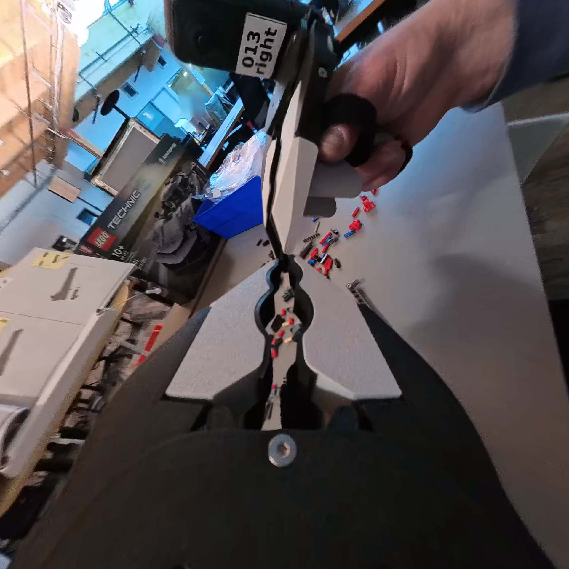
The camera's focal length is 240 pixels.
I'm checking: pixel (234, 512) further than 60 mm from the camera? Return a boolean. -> False
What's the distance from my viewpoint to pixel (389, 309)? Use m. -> 0.241 m.
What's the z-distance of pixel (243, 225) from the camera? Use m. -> 0.596 m.
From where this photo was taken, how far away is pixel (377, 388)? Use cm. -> 6.5 cm.
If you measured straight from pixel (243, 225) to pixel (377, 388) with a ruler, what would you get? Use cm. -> 57.3 cm.
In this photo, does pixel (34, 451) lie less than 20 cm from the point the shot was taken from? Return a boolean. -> False
